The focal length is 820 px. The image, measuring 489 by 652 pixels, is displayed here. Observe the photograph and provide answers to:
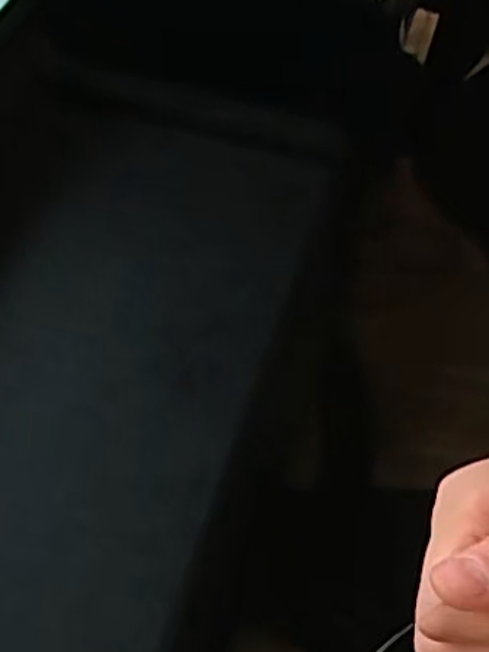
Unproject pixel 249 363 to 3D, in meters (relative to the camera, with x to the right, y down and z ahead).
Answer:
(0.002, 0.019, 0.426)

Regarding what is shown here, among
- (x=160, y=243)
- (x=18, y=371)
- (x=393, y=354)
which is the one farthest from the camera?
(x=393, y=354)

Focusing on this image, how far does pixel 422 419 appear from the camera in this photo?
50.13 inches

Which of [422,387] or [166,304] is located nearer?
[166,304]

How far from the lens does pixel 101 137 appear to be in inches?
19.55

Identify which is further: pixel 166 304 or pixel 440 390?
pixel 440 390

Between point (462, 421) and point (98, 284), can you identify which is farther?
point (462, 421)

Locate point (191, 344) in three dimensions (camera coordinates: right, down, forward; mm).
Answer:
(-28, 10, 429)

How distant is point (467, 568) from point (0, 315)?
0.268 m

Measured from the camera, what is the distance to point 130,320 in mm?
432

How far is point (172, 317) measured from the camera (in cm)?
43.8

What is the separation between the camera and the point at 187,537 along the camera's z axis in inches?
14.19

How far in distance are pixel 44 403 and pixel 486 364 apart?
39.89 inches

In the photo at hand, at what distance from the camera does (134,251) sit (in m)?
0.458

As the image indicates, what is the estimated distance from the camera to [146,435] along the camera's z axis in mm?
391

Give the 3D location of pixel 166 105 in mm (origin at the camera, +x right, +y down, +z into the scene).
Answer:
(-50, -139, 529)

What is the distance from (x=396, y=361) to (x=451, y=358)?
0.088 m

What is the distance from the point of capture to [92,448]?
386 mm

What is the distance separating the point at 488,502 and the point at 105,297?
24.3 centimetres

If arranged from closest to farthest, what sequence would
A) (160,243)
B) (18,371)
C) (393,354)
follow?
(18,371)
(160,243)
(393,354)

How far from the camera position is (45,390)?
1.320 feet

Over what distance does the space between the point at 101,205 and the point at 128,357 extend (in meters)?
0.102

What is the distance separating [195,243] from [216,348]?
0.073 m
